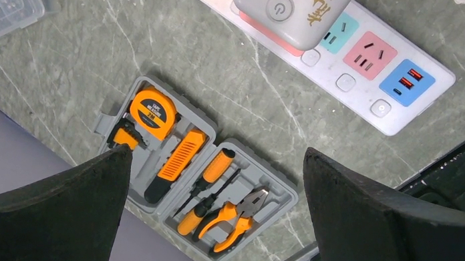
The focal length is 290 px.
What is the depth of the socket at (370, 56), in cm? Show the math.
Physical span ≈ 3.4 cm
Opposite edges: (356, 44), (384, 68)
Apparent span = √((384 − 356)² + (68 − 44)²) = 37 px
Distance = focal length × physical span ÷ apparent span = 290 × 3.4 ÷ 37 = 26.6 cm
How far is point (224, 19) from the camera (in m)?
0.316
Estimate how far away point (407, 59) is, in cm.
25.3
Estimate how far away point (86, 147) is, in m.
0.458
